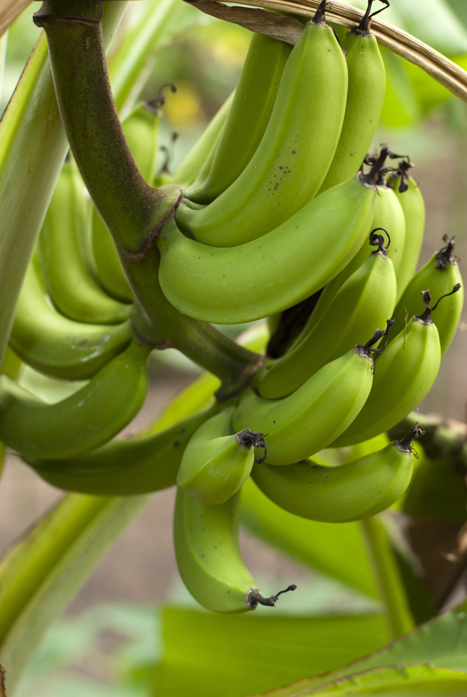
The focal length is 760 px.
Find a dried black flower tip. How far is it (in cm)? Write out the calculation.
Location: (373, 341)
Endpoints: (366, 356), (391, 318)
Size in pixels = sqrt((391 - 366)^2 + (356 - 318)^2) = 45 px
Physical size ≈ 2.6 cm
Depth = focal length * physical size / size in pixels = 760 * 2.6 / 45 = 43.9 cm
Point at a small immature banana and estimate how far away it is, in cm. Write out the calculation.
Location: (284, 146)
Endpoints: (227, 244), (338, 46)
Size in pixels = sqrt((338 - 227)^2 + (244 - 46)^2) = 227 px
Physical size ≈ 12.1 cm
Depth = focal length * physical size / size in pixels = 760 * 12.1 / 227 = 40.5 cm
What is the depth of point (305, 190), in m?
0.411
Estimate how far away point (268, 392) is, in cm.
48.3
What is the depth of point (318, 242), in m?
0.380
